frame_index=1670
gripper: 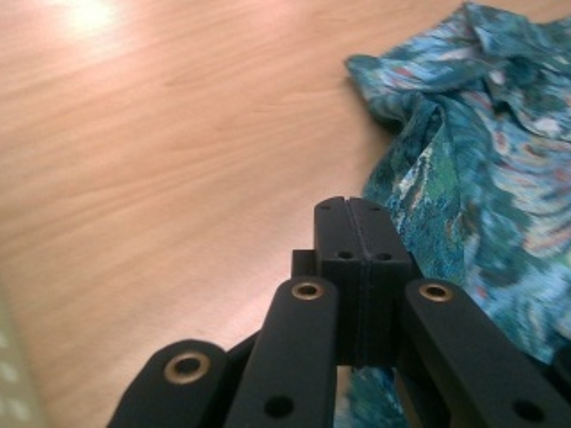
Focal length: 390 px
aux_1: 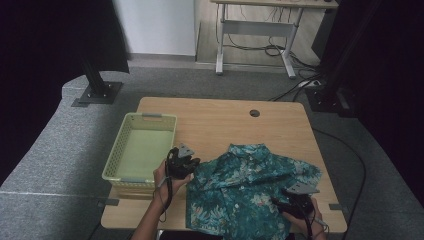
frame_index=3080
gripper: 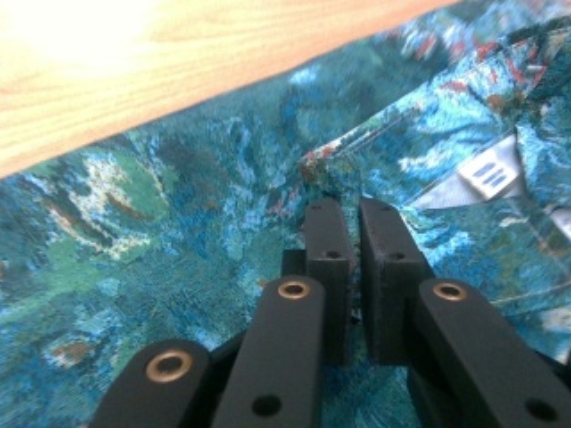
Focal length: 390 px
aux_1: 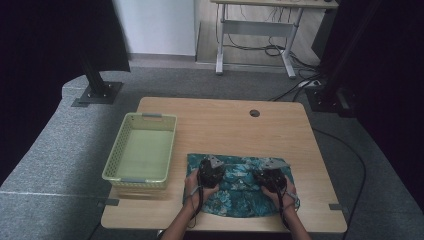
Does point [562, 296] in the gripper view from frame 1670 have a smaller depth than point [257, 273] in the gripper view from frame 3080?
no

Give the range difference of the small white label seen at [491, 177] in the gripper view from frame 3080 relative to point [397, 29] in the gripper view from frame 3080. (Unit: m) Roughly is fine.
-0.02

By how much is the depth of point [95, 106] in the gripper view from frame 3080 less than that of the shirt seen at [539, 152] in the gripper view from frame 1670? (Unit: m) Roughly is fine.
0.06

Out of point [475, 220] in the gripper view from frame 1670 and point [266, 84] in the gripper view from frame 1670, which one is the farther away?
point [266, 84] in the gripper view from frame 1670

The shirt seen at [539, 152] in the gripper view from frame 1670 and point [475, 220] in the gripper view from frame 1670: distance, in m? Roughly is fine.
0.07

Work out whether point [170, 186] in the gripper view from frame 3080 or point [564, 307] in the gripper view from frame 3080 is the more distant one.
point [170, 186] in the gripper view from frame 3080

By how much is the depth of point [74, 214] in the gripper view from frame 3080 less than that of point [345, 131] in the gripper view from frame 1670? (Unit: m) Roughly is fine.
0.13

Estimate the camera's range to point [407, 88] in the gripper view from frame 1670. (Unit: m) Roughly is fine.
0.25

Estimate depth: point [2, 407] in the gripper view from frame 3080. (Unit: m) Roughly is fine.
0.09

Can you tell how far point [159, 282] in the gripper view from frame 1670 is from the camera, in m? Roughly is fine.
0.19

